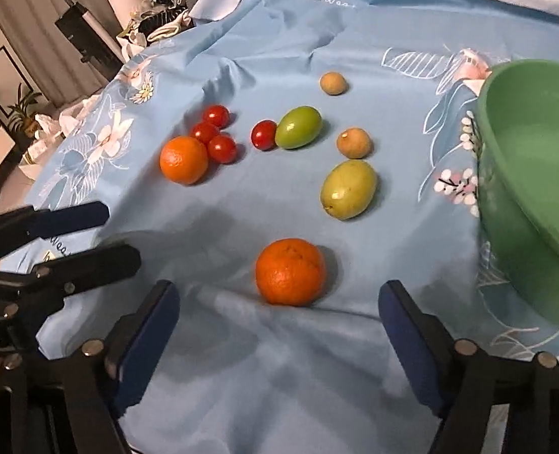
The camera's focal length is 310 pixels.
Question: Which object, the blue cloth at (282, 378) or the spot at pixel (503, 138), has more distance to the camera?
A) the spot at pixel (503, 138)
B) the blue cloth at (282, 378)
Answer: A

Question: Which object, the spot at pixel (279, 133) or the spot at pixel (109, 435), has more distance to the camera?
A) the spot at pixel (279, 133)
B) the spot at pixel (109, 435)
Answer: A

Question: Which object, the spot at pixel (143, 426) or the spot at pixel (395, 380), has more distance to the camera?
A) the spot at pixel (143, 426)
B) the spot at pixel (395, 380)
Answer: A

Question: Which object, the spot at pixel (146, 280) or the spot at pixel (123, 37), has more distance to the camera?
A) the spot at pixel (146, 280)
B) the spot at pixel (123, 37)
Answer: B

